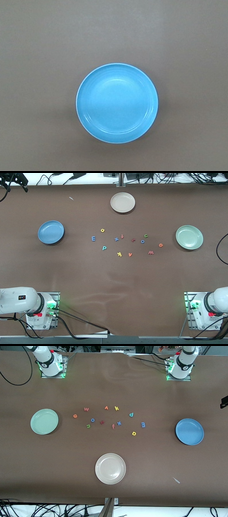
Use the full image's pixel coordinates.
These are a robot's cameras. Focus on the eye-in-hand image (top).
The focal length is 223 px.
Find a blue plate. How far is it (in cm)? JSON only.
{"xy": [116, 103], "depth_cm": 55.4}
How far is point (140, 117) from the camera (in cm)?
55.8
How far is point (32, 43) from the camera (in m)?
0.530
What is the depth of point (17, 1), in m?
0.510
